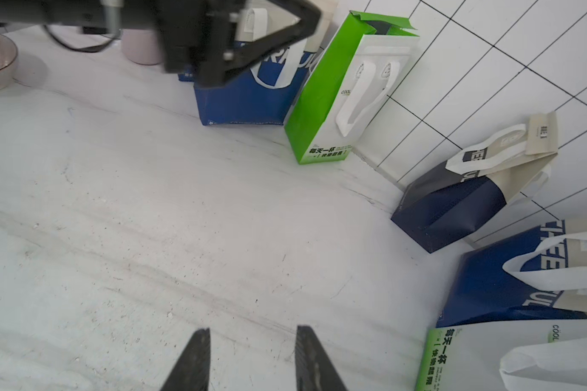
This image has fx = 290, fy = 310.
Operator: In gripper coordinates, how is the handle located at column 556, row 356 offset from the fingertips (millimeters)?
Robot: right by 319, down by 203 and forward by 132
